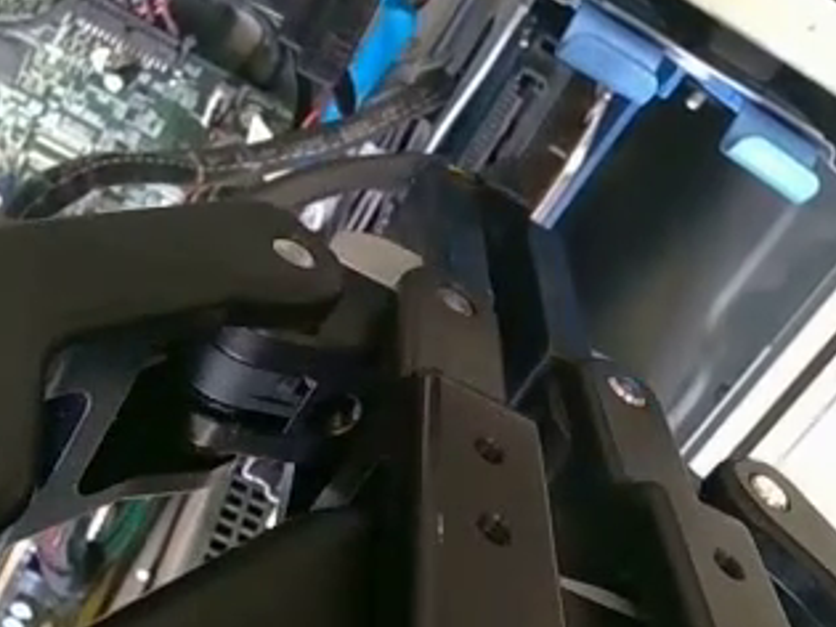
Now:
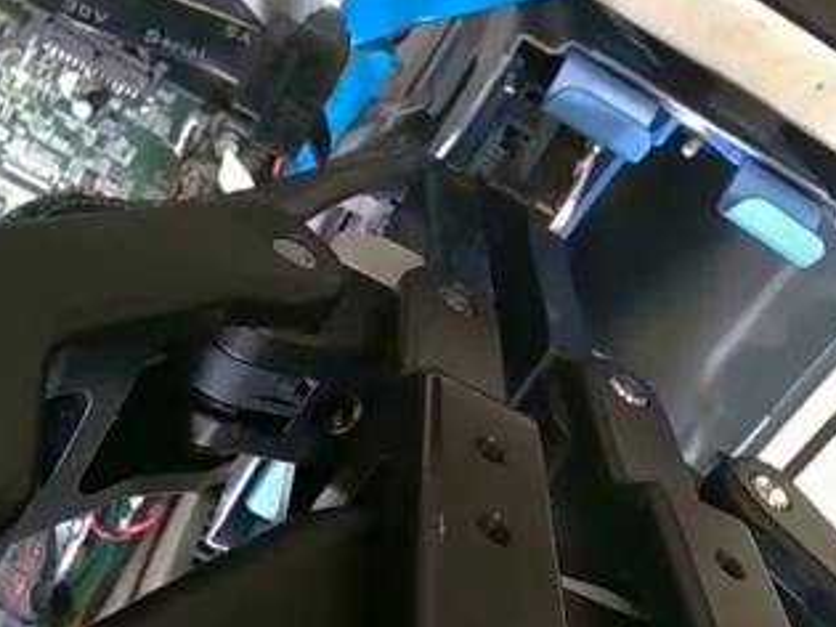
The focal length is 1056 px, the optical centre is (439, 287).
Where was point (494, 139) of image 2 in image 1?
[511, 88]
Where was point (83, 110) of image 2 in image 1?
[114, 83]
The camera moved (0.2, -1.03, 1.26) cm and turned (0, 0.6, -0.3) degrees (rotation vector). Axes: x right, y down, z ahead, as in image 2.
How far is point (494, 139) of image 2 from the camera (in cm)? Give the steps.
In image 1: (511, 88)
Lens distortion: small
Corrected for the turn = (511, 88) rotated by (0, -0.6, 0.3) degrees = (501, 88)
Disparity in y = 88 - 139 = -51 px
Pixels from centre = 88 - 287 = -199 px
Depth = (focal length * move down - pixels from centre * move ahead) / disparity = (1056 * (-1.03) - (-199) * 1.26) / (-51) = (-1087.68 - (-250.74)) / (-51) = -836.94 / (-51) = 16.4 cm
